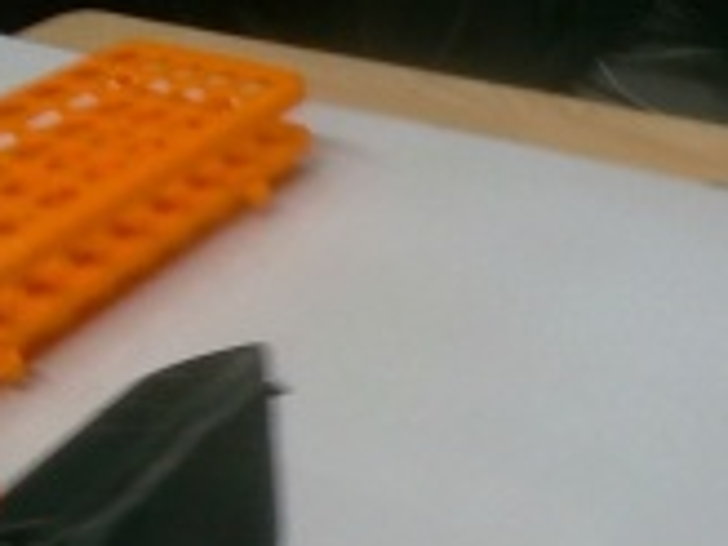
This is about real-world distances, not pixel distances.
Straight-line distance, pixel (326, 428) to pixel (113, 206): 13 cm.
The distance from pixel (11, 446) to pixel (668, 494) is 23 cm.
The z-distance from the camera to pixel (73, 117) is 48 cm.
